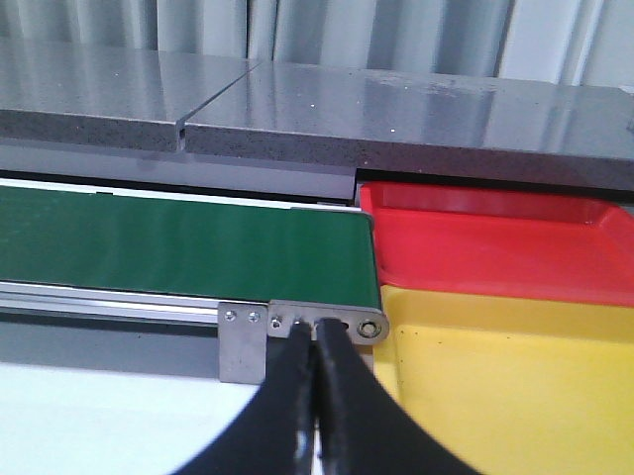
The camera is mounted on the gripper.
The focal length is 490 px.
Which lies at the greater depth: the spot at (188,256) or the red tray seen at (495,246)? the red tray seen at (495,246)
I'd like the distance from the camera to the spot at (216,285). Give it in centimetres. 33.6 centimetres
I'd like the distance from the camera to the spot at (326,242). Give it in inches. 15.9 inches
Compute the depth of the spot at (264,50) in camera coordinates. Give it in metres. 1.164 metres
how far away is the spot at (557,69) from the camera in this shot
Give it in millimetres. 1121 millimetres
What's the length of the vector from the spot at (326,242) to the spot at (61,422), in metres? 0.222 metres
